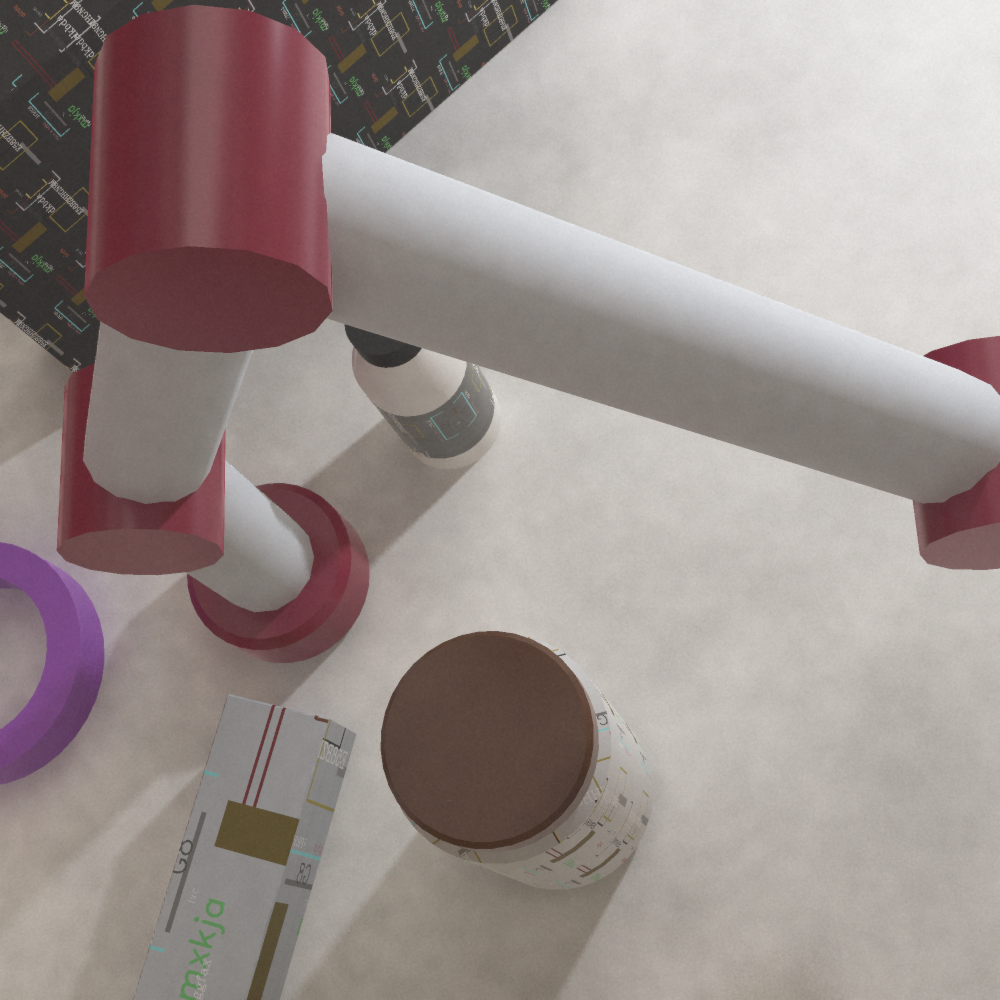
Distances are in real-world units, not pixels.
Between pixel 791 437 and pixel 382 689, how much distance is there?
0.929 feet

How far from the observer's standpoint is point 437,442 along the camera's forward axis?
2.222ft

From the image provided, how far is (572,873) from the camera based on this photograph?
0.59 metres

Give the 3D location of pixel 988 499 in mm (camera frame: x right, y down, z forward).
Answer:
(150, 0, 488)

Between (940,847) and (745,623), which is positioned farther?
(745,623)

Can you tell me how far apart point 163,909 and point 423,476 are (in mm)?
215

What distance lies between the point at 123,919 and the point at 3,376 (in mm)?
271

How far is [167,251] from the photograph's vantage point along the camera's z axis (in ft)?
1.13

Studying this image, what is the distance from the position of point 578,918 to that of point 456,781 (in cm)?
14.9

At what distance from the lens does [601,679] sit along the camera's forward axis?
0.67m

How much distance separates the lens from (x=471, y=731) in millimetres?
524

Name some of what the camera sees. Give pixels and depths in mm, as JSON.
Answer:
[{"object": "bottle", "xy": [427, 399], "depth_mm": 635}]

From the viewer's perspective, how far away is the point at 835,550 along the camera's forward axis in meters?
0.66

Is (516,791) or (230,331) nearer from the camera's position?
(230,331)

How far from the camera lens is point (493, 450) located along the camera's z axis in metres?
0.71

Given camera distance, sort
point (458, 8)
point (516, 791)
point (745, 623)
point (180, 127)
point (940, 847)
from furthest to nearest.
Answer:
1. point (458, 8)
2. point (745, 623)
3. point (940, 847)
4. point (516, 791)
5. point (180, 127)

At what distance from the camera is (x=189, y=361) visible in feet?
1.38

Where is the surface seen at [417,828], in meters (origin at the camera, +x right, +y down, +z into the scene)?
(-0.028, 0.111, 0.537)
